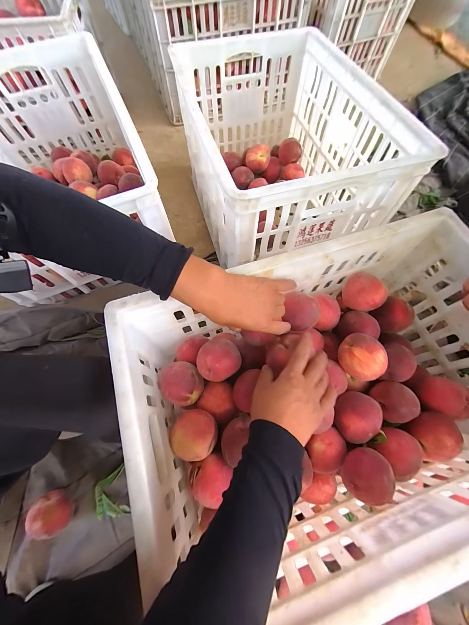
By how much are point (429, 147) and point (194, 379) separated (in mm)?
517

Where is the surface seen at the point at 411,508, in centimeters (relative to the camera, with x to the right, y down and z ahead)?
(20.4, 22.5, 27.5)

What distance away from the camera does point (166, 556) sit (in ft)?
0.716

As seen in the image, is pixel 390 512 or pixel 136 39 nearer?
pixel 390 512

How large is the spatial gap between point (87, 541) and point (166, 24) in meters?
1.254

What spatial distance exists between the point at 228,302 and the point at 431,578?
0.959 feet

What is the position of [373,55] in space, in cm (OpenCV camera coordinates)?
(53.5, -98.5, 91.4)

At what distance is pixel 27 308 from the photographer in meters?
0.478

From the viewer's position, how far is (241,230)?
38.3 cm

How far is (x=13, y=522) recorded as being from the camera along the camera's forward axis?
45.0 cm

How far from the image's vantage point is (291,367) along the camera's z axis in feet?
1.009

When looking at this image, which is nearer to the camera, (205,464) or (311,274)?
(205,464)

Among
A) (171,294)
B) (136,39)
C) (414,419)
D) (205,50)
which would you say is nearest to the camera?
(171,294)

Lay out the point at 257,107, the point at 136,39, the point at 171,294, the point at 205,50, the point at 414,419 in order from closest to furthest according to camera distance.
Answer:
the point at 171,294 < the point at 414,419 < the point at 205,50 < the point at 257,107 < the point at 136,39

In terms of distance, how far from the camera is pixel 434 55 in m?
1.116

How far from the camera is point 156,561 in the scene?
0.669ft

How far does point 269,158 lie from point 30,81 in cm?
68.0

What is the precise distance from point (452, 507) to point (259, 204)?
422mm

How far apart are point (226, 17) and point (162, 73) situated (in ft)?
0.775

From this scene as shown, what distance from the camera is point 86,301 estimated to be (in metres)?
0.502

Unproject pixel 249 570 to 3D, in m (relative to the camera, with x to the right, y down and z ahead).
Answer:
(0.011, 0.187, 0.173)

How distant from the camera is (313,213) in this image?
400mm

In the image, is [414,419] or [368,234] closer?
[368,234]
